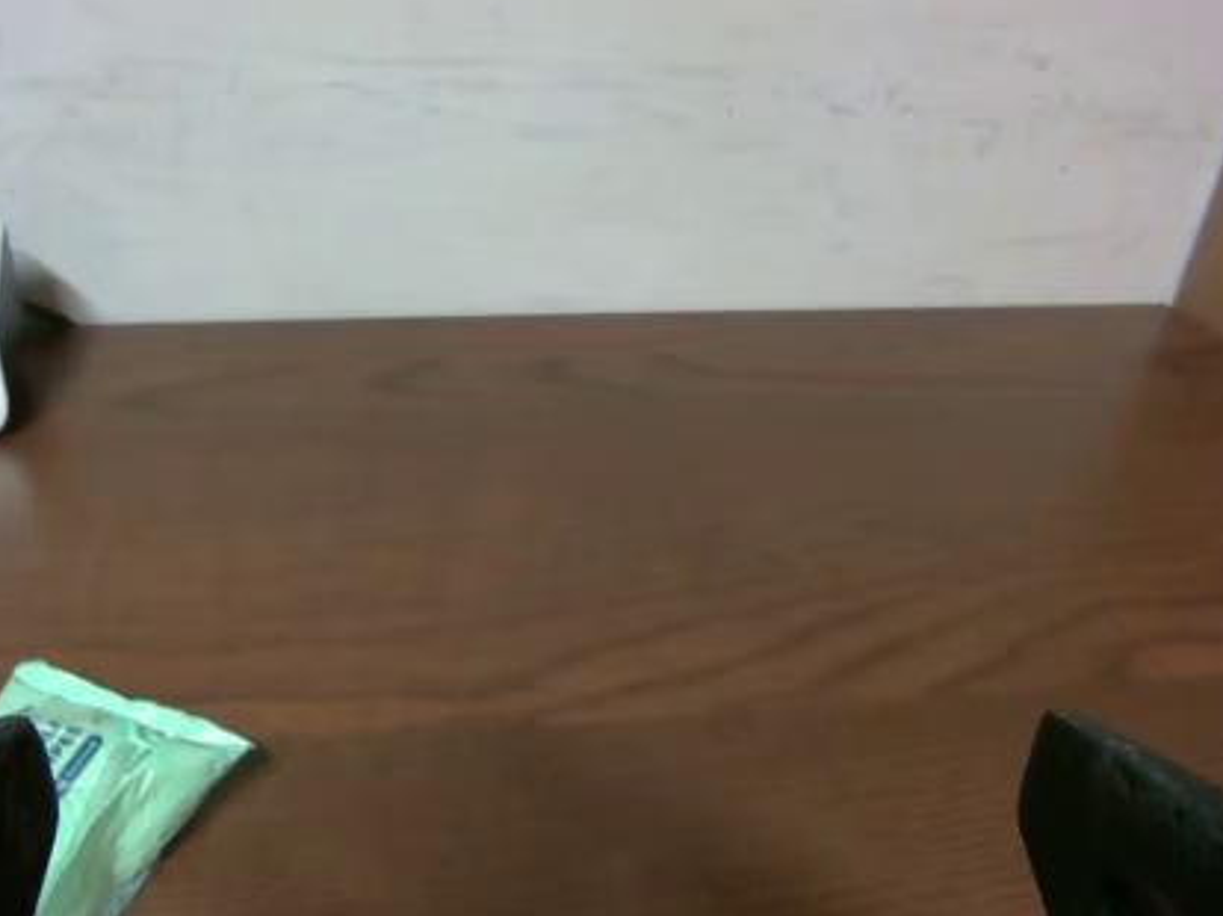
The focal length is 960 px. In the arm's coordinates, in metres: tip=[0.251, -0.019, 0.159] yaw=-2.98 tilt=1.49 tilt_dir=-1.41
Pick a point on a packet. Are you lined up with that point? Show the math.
Packet: at (137, 754)
Spot straight below the gripper: below the picture
Error right in the picture: about -0.110 m
Error up in the picture: about 0.128 m
Picture right, in the arm's axes = (cos(yaw), sin(yaw)) = (cos(-2.98), sin(-2.98)) = (-0.987, -0.161)
Picture up, in the arm's axes = (-sin(yaw), cos(yaw)) = (0.161, -0.987)
Move = error right * picture right + error up * picture up = -0.110 * (-0.987, -0.161) + 0.128 * (0.161, -0.987) = (0.129, -0.109) m
Target = tip + move = (0.251, -0.019) + (0.129, -0.109) = (0.380, -0.128) m
Length of the move = sqrt(0.129^2 + (-0.109)^2) = 0.169 m
Lined up (within 0.02 m)? 0.169 >= 0.02, so no
